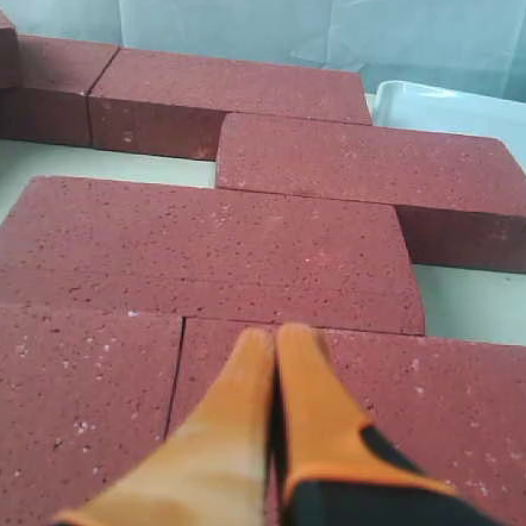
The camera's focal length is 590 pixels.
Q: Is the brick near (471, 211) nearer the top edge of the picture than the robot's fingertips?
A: yes
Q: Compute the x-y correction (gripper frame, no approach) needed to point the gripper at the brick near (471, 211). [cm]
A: 13.2 cm to the right, then 6.5 cm down
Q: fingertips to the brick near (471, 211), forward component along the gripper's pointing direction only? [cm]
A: 27.3 cm
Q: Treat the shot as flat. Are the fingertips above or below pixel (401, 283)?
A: below
